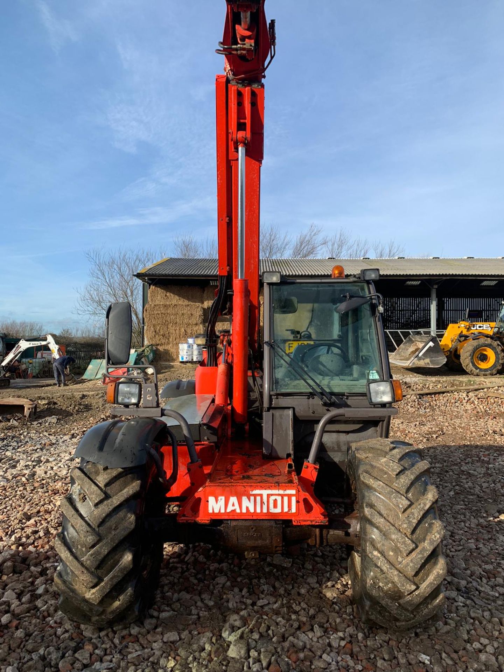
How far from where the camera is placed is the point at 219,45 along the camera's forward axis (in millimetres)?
4176

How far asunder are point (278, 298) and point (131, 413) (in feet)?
5.14

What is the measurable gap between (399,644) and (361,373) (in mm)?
1883

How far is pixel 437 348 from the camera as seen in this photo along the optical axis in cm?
1516

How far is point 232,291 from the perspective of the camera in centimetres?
536

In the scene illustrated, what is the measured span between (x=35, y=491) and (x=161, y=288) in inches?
637

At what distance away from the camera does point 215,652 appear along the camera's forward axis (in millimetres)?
2686

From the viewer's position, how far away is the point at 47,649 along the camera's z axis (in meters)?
2.71

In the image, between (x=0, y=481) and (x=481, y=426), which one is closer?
(x=0, y=481)

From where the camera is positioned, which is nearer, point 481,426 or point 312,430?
point 312,430

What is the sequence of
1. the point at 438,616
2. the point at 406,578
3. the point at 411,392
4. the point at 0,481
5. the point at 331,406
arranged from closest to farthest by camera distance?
the point at 406,578 < the point at 438,616 < the point at 331,406 < the point at 0,481 < the point at 411,392

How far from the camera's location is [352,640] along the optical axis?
2809 mm

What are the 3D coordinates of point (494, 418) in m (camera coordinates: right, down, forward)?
(5.48, 1.86, 10.27)

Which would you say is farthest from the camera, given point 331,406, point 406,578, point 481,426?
point 481,426

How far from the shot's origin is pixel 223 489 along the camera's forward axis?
282 cm

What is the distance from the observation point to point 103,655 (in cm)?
268

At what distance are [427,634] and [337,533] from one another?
0.83m

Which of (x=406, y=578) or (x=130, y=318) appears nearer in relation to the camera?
(x=406, y=578)

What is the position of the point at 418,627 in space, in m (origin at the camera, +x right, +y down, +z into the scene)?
(1.07, 1.87, 2.91)

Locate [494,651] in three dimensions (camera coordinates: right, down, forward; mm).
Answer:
(1476, 1917, 2764)

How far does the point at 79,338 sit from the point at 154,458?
2993cm

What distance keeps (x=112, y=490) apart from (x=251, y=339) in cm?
237

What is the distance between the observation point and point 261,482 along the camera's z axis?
2.96m
